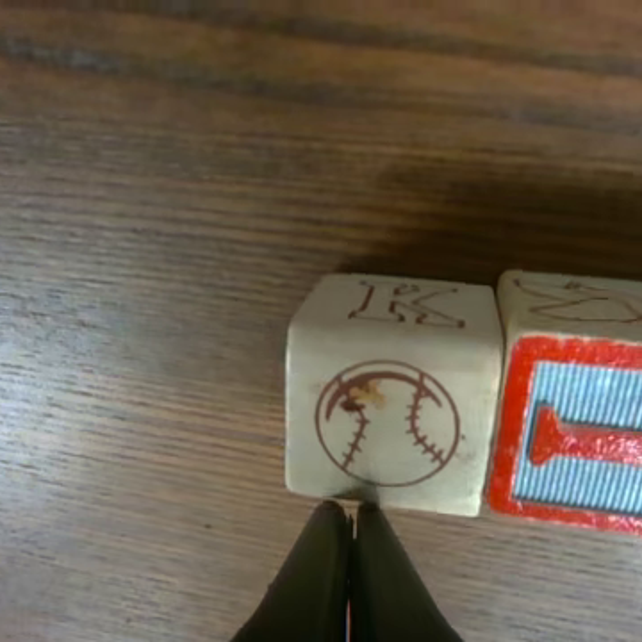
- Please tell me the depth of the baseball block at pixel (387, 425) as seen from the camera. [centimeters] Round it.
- 8 centimeters
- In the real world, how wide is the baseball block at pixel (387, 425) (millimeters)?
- 30 millimeters
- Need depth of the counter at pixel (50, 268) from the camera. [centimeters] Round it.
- 12 centimeters
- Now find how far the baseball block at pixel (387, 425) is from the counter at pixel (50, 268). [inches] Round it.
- 3 inches
